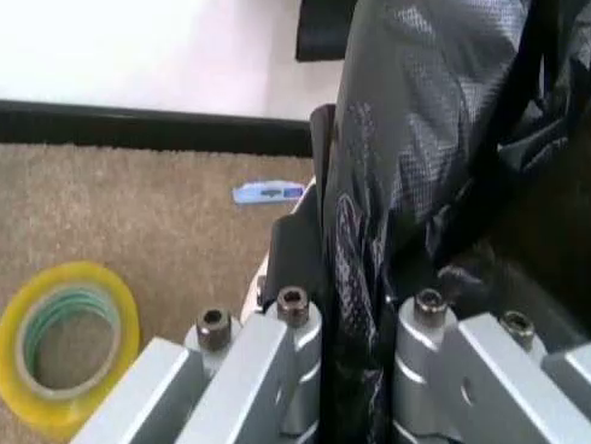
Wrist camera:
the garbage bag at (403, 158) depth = 100 millimetres
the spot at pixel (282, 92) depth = 538 millimetres
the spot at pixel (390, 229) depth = 100 millimetres
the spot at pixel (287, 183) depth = 577 millimetres
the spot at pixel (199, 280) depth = 495 millimetres
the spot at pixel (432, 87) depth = 100 millimetres
